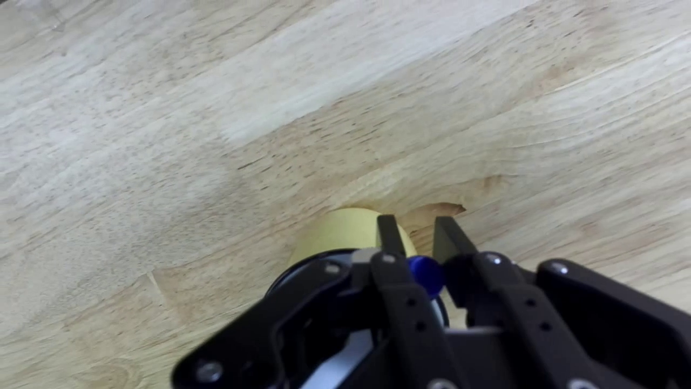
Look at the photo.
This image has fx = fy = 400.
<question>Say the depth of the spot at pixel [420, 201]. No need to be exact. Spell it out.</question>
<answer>ten inches</answer>
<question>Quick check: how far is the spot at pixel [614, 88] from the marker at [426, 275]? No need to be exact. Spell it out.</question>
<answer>seven inches</answer>
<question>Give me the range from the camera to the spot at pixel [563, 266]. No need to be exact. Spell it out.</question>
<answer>five inches</answer>
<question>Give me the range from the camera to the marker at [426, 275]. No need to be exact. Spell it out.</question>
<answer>six inches</answer>
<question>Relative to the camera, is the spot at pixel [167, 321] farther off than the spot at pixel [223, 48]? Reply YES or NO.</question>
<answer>YES</answer>
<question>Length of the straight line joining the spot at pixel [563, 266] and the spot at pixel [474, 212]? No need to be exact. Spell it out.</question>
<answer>six inches</answer>
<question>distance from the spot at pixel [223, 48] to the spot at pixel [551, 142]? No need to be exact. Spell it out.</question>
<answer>eight inches</answer>
